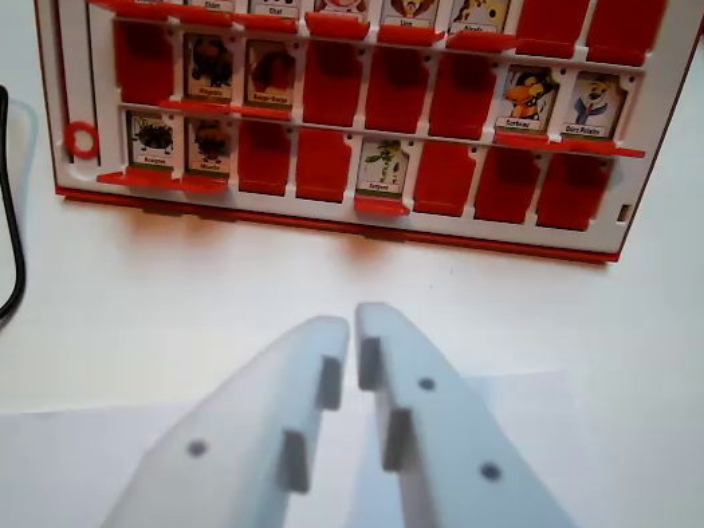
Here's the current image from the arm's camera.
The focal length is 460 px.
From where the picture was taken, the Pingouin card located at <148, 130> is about 25 centimetres away.
